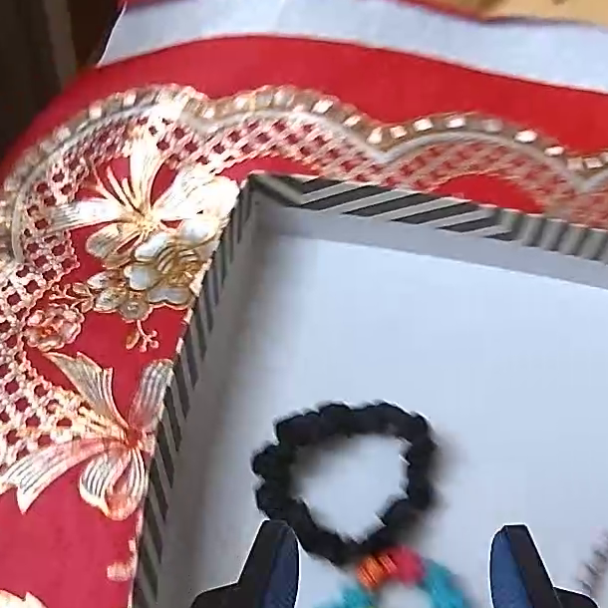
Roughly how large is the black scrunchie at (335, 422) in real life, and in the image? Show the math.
Real size ≈ 6.1 cm
Edges: (259, 484), (432, 484)
Apparent size = 432 - 259 = 173 px
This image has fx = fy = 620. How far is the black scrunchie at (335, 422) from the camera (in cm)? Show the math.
Depth = focal length * real size / apparent size = 620 * 6.1 / 173 = 21.9 cm
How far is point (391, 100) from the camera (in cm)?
29.5
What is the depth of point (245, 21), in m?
0.290
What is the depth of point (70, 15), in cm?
46.5
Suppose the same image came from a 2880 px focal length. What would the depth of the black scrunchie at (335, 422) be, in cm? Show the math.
Depth = focal length * real size / apparent size = 2880 * 6.1 / 173 = 101.5 cm
